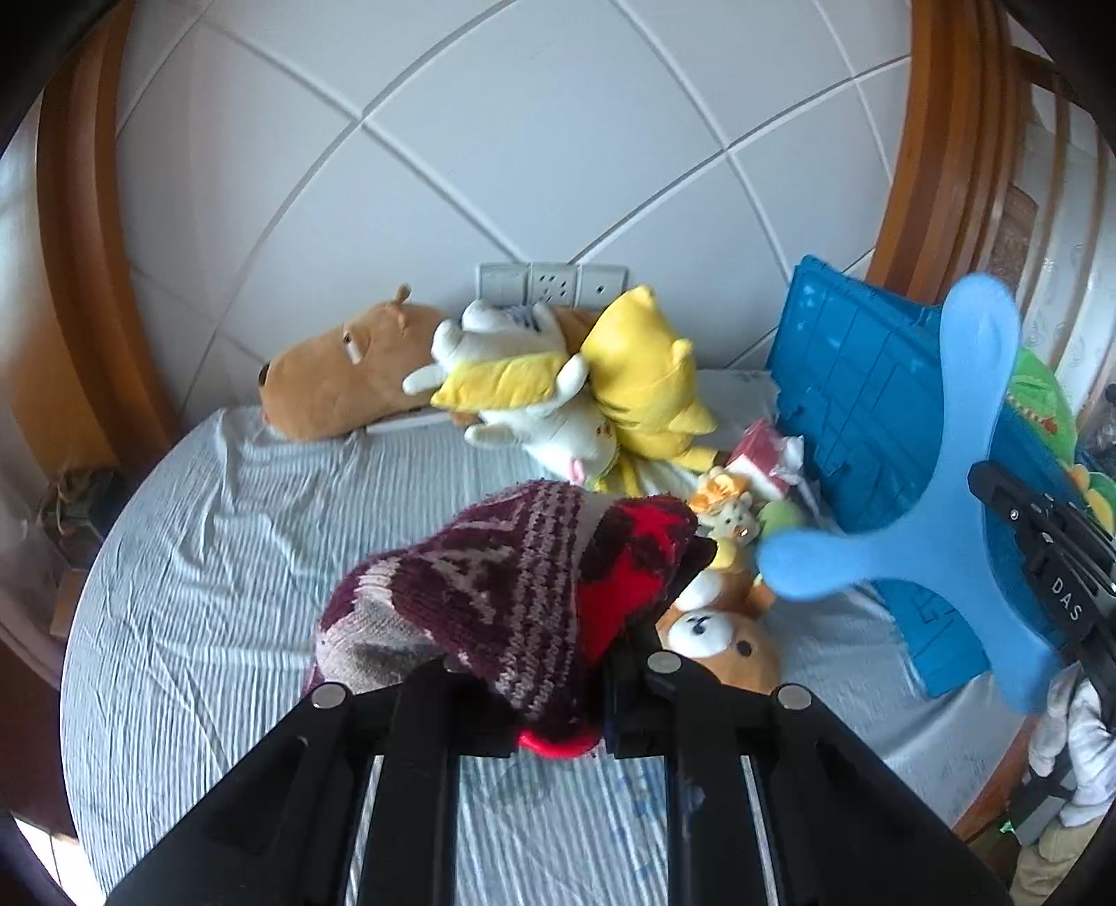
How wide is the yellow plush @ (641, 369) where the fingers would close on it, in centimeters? 10.6
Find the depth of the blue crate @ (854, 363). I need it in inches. 16.1
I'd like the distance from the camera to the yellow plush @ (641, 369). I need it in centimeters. 40.7
